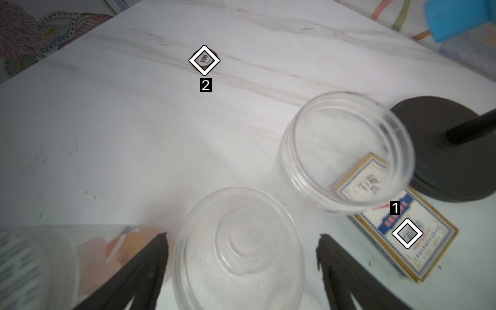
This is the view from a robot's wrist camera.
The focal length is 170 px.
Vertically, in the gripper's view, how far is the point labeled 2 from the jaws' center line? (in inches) Up 3.2 inches.
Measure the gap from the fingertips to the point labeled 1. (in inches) 6.0 inches.
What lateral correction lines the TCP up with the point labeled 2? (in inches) Left 2.3 inches.
